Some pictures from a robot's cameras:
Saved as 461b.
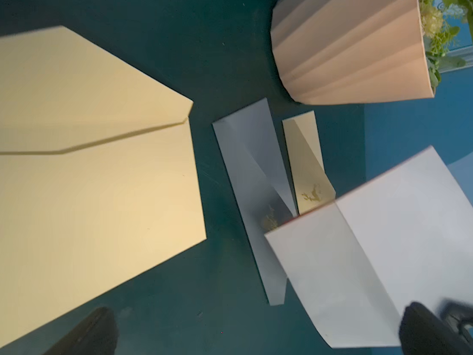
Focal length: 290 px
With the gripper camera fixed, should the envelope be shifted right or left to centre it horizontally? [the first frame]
right

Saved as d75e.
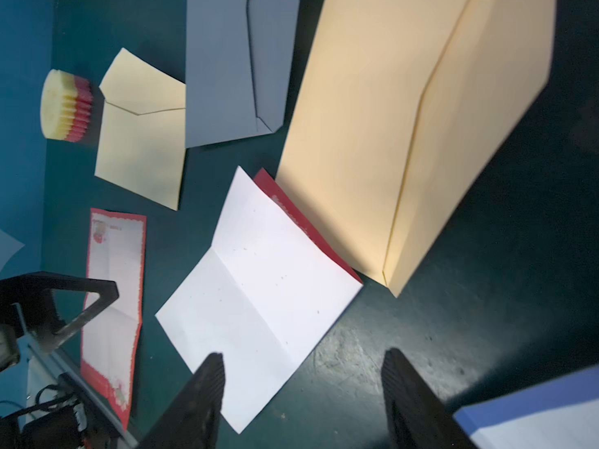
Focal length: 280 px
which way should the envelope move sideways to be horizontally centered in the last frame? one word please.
left

